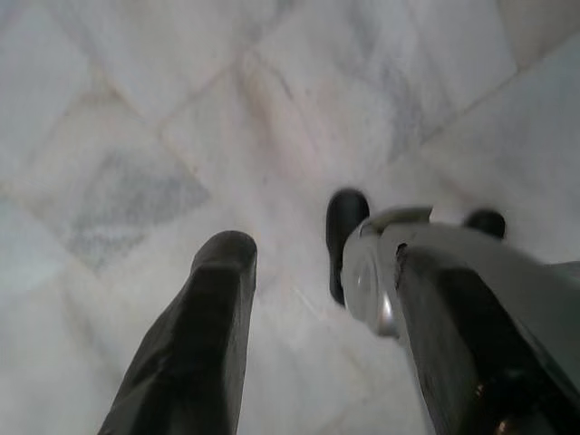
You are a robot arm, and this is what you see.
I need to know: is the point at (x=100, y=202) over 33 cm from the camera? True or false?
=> True
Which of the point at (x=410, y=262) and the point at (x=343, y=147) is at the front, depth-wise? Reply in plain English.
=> The point at (x=410, y=262), I think.
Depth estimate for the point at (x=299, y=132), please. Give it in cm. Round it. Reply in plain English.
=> The camera is 60 cm from the point at (x=299, y=132).
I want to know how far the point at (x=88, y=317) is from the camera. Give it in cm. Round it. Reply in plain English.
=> 65 cm from the camera.
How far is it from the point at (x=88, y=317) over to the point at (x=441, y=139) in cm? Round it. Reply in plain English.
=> It comes to 68 cm.
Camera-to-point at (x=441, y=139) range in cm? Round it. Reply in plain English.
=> Approximately 60 cm.
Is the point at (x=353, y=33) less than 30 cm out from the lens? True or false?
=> False
